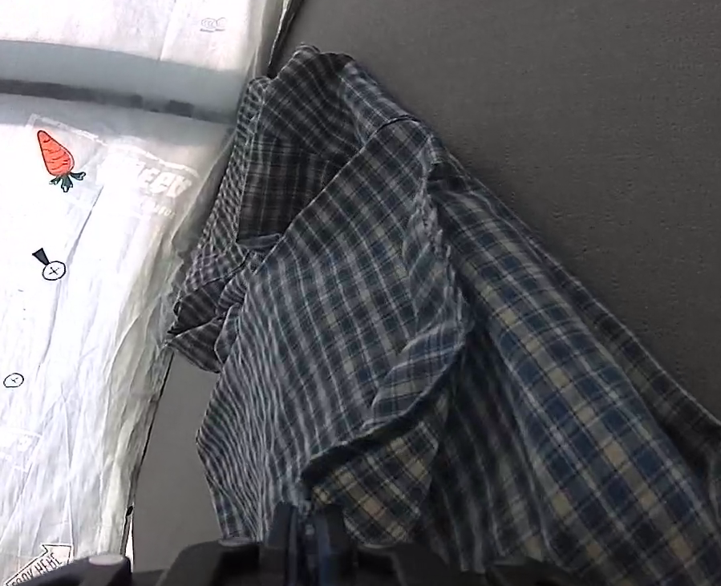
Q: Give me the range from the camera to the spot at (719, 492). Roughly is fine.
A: Relative to the camera, the spot at (719, 492) sits at a depth of 140 millimeters.
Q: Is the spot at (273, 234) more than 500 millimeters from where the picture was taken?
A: nope
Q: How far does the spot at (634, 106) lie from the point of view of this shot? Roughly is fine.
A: Seen from the camera, the spot at (634, 106) lies at a depth of 187 millimeters.
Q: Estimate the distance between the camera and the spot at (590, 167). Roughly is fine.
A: Along the camera's viewing axis, the spot at (590, 167) is 204 millimeters out.
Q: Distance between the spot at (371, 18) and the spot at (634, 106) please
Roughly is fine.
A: In the real scene, the spot at (371, 18) and the spot at (634, 106) are separated by 214 millimeters, point to point.
